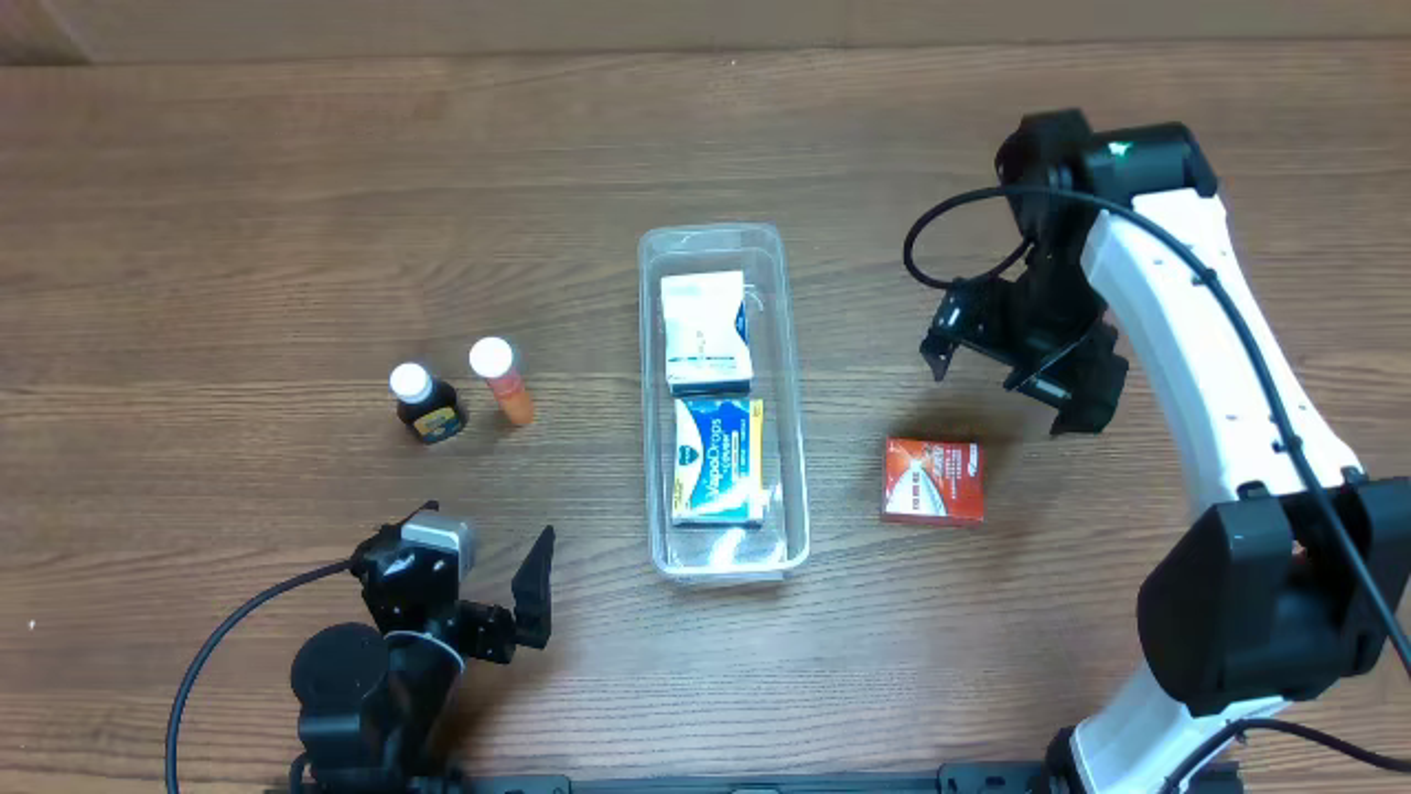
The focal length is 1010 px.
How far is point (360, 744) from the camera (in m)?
0.58
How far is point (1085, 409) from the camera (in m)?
0.71
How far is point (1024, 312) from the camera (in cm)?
67.1
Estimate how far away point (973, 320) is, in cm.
71.7
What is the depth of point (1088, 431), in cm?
72.1
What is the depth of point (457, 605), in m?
0.69
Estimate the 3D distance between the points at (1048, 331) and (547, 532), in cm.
38.6
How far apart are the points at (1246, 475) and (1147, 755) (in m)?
0.23
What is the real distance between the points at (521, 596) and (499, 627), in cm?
2.6
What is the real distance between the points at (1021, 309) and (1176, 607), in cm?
24.7
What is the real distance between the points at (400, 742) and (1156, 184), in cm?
55.8
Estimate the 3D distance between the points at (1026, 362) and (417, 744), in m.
0.48
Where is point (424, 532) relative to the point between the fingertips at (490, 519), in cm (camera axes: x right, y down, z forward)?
-5.1, 1.0, 0.1
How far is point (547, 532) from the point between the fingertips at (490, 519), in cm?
5.3
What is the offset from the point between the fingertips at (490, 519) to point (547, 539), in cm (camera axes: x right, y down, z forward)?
4.8, 1.2, -2.4
